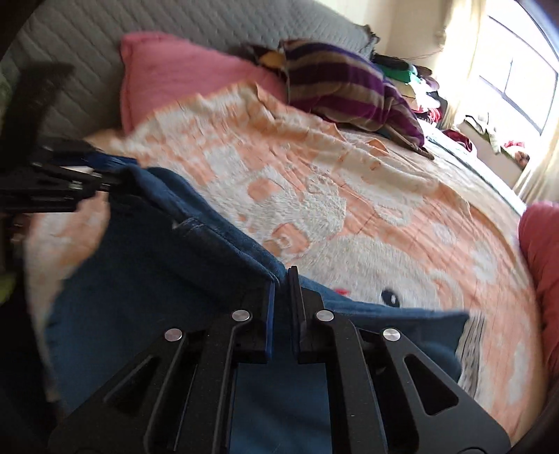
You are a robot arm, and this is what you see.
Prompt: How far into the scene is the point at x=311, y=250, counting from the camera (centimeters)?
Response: 26.7 centimeters or so.

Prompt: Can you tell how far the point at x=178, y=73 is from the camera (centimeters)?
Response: Maybe 38.7 centimeters.

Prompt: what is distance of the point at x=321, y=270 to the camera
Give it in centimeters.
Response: Close to 24.7 centimeters.

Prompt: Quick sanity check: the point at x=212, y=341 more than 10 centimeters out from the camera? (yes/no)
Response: No

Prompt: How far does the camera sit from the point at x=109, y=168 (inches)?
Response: It's about 5.8 inches away.

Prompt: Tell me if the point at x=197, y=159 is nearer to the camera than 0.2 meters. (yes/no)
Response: No

